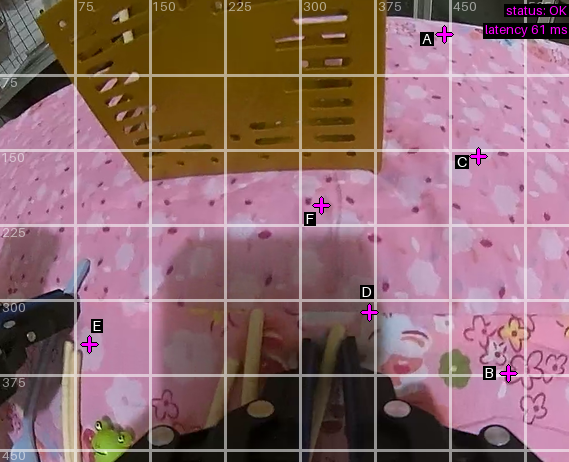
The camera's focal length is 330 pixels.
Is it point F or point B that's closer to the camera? point B
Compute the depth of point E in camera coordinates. 14.4cm
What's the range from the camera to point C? 15.3cm
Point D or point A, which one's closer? point D
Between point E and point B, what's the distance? 20.0cm
